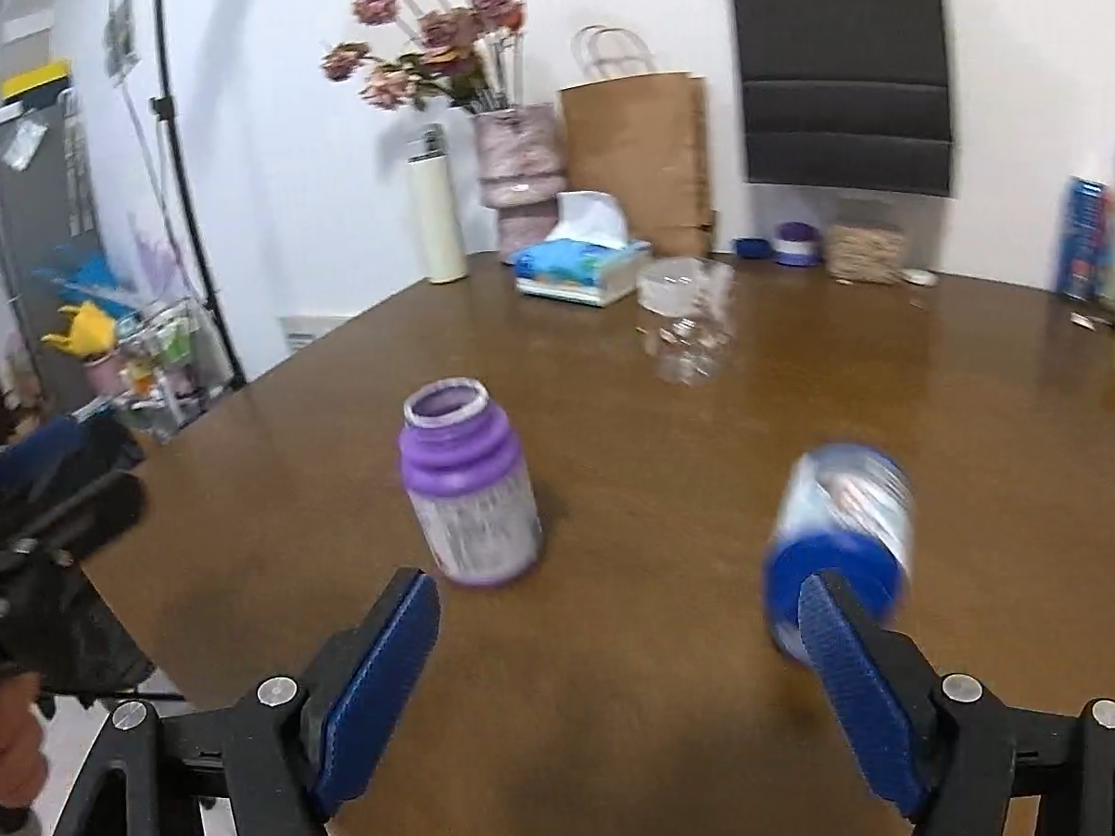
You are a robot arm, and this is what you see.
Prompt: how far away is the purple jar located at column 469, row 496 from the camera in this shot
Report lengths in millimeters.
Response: 254

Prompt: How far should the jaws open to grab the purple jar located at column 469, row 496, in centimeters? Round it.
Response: 6

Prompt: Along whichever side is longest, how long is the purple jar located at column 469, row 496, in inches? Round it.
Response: 4

